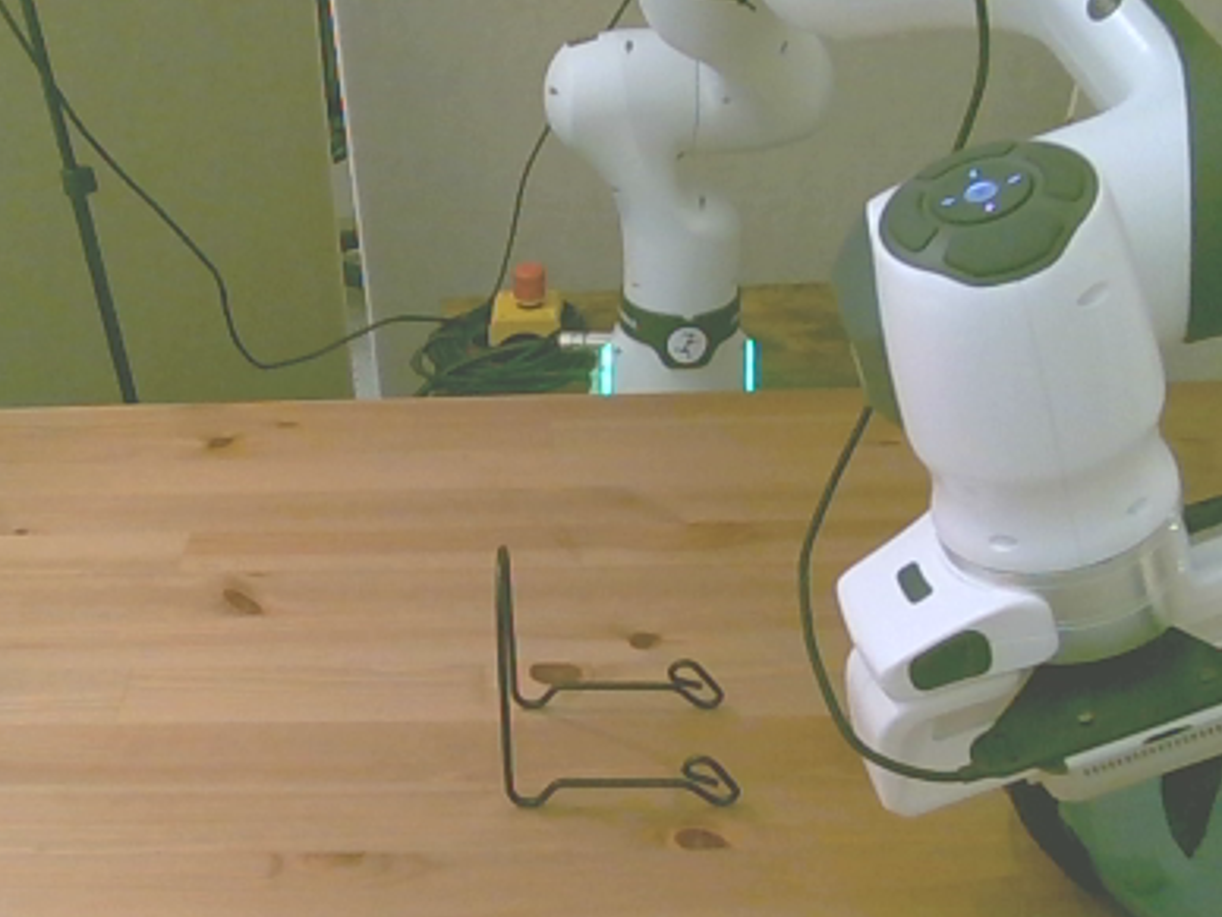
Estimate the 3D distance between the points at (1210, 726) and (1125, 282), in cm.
23.1
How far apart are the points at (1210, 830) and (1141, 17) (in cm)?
35.0
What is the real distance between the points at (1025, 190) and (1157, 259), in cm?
9.5
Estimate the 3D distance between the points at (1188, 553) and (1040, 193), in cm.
15.3
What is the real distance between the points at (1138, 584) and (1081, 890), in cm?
20.2
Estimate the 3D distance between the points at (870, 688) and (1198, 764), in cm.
15.7
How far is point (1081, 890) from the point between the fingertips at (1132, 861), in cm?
3.0
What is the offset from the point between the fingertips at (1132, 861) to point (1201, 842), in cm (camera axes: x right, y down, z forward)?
2.0, -1.5, -2.1
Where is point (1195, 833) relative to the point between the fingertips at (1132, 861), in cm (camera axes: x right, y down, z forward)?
1.5, -2.0, -2.4
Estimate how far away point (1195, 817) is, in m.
0.54
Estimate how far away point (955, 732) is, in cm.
49.9
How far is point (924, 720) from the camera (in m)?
0.49
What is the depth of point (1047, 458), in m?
0.41
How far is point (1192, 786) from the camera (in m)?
0.53
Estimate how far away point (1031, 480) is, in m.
0.41
